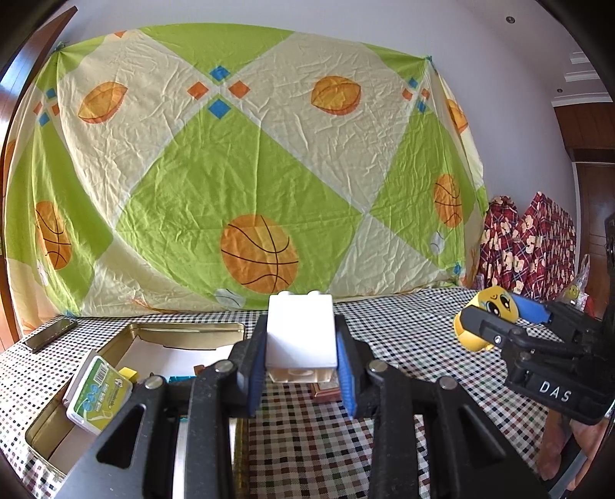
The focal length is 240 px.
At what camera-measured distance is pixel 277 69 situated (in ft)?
1.313

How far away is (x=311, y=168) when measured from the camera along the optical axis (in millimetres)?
460

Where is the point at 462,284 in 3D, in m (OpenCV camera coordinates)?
(0.513, 0.070, 0.616)

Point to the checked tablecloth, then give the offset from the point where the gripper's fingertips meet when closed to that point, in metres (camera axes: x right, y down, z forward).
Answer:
[346,441], offset (0.043, 0.132, 0.039)

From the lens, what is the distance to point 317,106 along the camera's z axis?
1.450 feet

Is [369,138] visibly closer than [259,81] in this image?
No

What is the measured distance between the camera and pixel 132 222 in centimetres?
37.5

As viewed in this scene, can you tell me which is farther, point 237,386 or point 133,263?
point 133,263

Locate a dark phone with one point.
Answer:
[50, 333]

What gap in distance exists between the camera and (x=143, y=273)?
414mm

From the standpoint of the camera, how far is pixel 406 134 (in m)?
0.514

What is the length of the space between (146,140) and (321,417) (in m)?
0.543

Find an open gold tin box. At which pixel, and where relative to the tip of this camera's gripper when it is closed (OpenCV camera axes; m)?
[183, 331], offset (-0.178, 0.071, 0.187)

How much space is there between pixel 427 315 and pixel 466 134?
2.034 ft

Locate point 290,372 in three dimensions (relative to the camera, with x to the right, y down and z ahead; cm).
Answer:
(-0.5, 4.9, 9.6)

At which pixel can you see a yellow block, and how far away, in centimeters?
(128, 373), 19.5 centimeters

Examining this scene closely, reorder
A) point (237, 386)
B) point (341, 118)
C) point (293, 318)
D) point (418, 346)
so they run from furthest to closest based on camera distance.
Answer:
point (341, 118), point (418, 346), point (293, 318), point (237, 386)

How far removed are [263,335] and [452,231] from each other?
2.249ft

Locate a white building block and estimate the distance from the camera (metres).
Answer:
[299,329], 0.103 metres

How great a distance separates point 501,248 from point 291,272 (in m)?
0.749

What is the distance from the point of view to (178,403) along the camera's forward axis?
0.063 meters

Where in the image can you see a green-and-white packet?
[97, 392]

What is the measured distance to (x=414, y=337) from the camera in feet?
1.182
